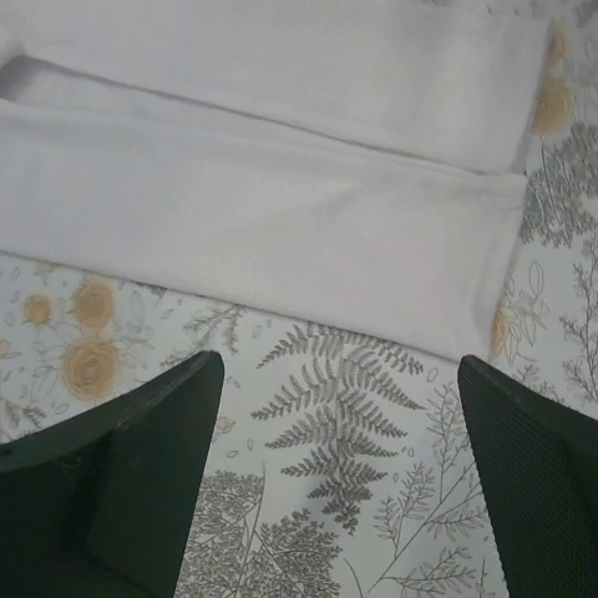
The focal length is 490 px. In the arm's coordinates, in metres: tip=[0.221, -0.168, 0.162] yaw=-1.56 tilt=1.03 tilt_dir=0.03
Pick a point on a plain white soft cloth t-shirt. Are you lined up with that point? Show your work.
Plain white soft cloth t-shirt: at (299, 158)
Going straight down, the gripper lands at: (349, 369)
Offset right in the image ≈ -0.032 m
Offset up in the image ≈ 0.131 m
Image right, in the arm's axes = (cos(yaw), sin(yaw)) = (cos(-1.56), sin(-1.56)) = (0.011, -1.000)
Image up, in the arm's axes = (-sin(yaw), cos(yaw)) = (1.000, 0.011)
Move = offset right · image right + offset up · image up = -0.032 · (0.011, -1.000) + 0.131 · (1.000, 0.011) = (0.131, 0.033) m
Target = tip + move = (0.221, -0.168) + (0.131, 0.033) = (0.352, -0.135) m
Distance to move = √(0.131² + 0.033²) = 0.135 m
Lined up (within 0.02 m)? 0.135 ≥ 0.02, so no
